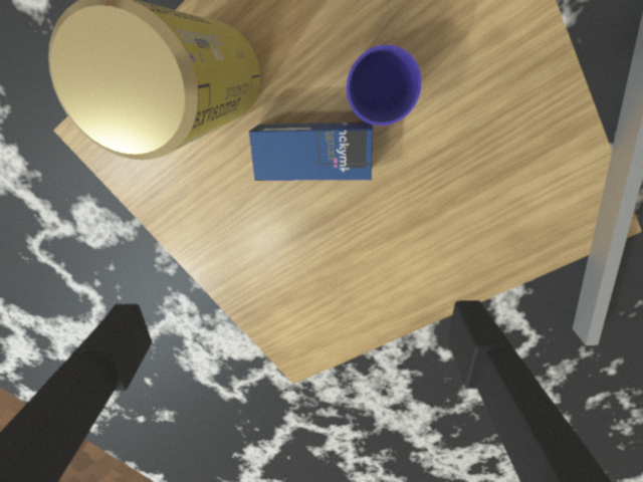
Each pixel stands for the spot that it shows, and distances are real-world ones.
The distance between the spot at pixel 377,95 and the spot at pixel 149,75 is 15.8cm.
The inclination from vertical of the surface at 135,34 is 90°.
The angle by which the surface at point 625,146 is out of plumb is 0°.
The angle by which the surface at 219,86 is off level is 90°.
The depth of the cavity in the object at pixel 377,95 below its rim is 4.2cm.
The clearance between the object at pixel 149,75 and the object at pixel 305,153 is 1.2cm.
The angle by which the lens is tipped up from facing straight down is 27°.
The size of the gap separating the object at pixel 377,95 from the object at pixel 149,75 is 6.2cm.
